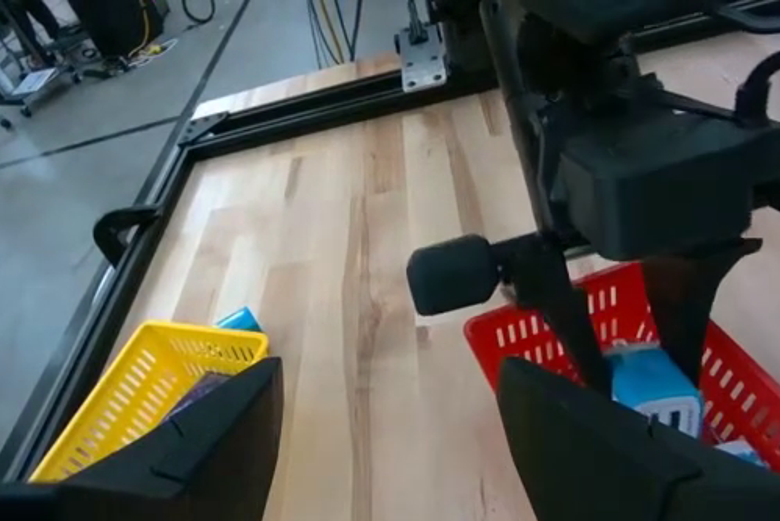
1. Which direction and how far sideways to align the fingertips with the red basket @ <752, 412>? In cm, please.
Right 17.1 cm.
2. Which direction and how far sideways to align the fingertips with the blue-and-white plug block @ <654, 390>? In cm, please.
Right 12.1 cm.
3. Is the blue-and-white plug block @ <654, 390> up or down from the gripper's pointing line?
Down.
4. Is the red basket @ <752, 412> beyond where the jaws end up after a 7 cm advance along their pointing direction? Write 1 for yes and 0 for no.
1
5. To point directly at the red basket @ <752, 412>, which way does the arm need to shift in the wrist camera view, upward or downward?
Down.
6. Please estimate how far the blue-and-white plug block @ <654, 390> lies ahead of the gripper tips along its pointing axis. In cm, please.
9.2 cm.
